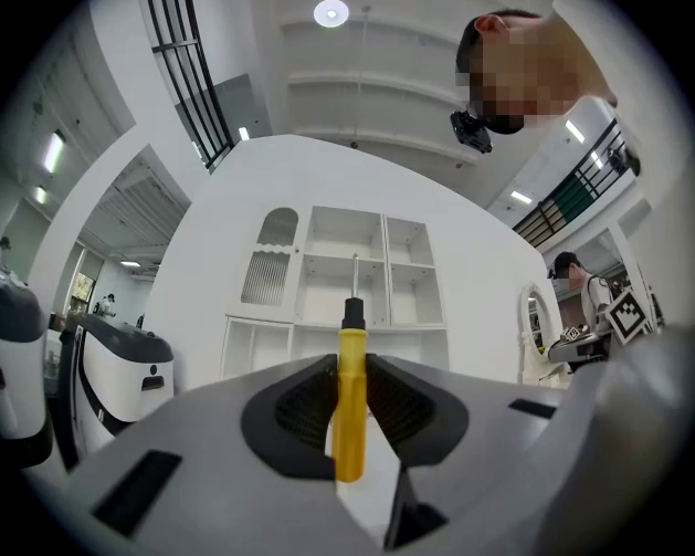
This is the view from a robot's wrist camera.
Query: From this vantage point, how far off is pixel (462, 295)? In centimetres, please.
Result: 101.8
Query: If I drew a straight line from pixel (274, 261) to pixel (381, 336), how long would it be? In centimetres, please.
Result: 69.5
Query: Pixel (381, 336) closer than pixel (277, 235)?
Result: no
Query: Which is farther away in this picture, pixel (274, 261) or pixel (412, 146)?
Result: pixel (412, 146)
